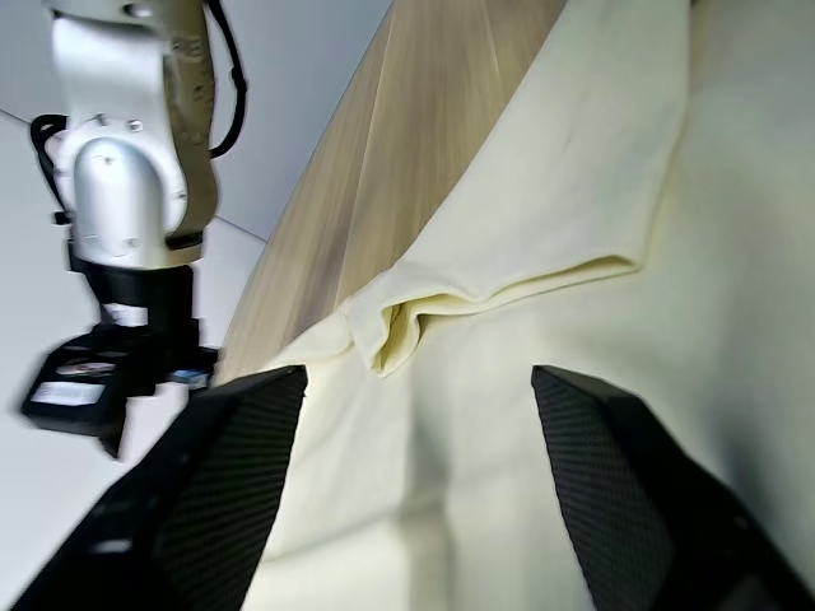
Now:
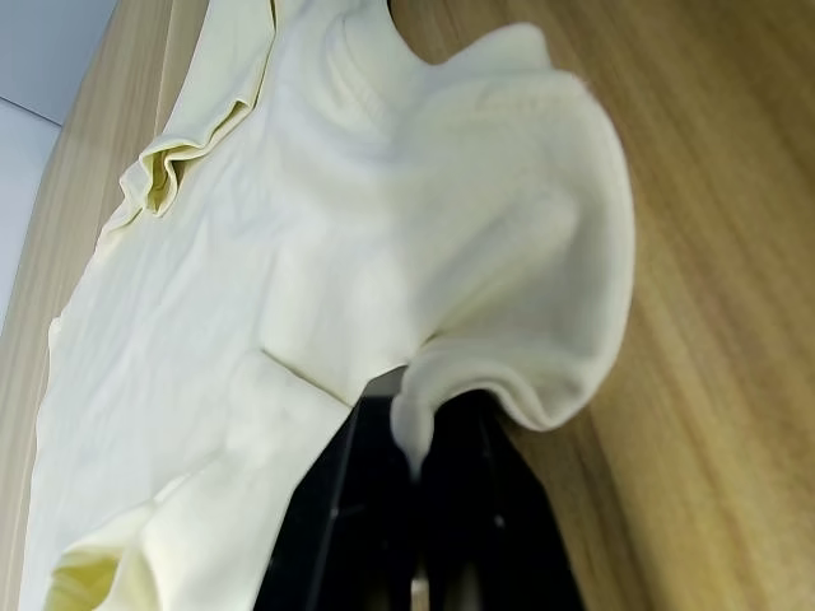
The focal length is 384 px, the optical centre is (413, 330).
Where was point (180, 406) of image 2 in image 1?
out of view
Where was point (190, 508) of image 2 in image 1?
out of view
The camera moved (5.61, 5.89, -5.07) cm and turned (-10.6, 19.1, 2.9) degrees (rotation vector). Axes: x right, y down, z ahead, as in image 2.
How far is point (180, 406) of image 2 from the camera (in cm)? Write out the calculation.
Same point in image 1: out of view, so can't triangulate
Depth by eye ≈ 17.4 cm
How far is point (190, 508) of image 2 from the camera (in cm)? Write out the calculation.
Same point in image 1: out of view, so can't triangulate
Depth by eye ≈ 13.6 cm
